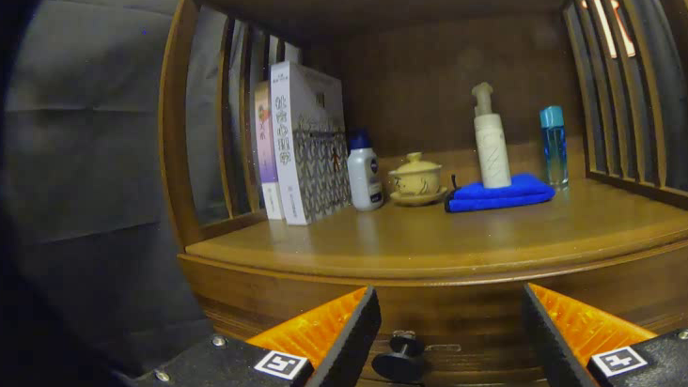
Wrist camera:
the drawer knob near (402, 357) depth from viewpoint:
19 cm.
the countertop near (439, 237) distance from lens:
29 cm.
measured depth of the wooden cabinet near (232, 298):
31 cm.
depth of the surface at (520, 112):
46 cm.
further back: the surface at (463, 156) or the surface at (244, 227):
The surface at (463, 156).
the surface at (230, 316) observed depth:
32 cm.
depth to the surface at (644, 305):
14 cm.
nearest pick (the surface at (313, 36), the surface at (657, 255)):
The surface at (657, 255).
